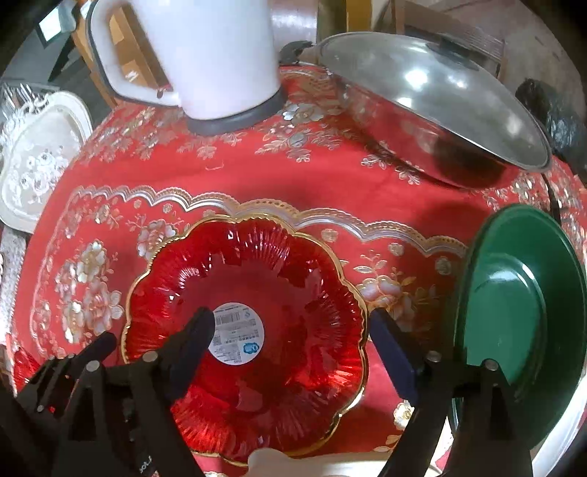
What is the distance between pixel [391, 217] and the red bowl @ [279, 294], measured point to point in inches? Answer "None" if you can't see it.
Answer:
4.1 in
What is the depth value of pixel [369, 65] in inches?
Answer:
7.2 in
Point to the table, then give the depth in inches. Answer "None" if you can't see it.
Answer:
[257, 176], 7.7 in
